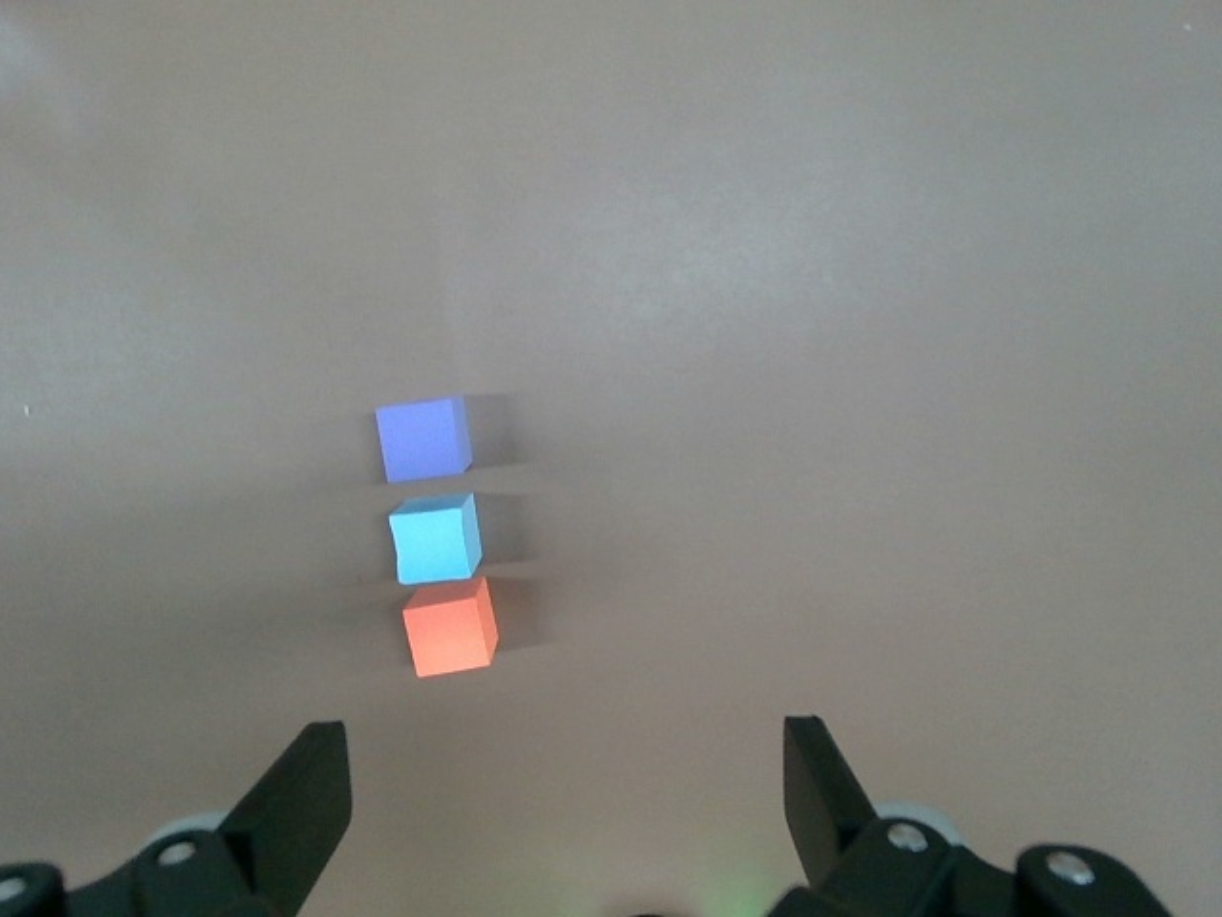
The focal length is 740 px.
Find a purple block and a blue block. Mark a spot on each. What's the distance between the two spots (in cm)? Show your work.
Purple block: at (424, 438), depth ≈ 58.1 cm
Blue block: at (432, 537), depth ≈ 59.1 cm
Difference in the image plane ≈ 7.9 cm
Depth difference = 59.1 - 58.1 = 1.0 cm
Straight-line distance = √(difference in the image plane² + depth difference²) = √(7.9² + 1.0²) = 8.0 cm
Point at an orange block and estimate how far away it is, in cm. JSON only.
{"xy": [447, 629], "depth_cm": 60.9}
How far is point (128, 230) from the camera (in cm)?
61.0
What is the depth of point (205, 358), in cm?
62.8
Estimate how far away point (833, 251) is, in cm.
62.6
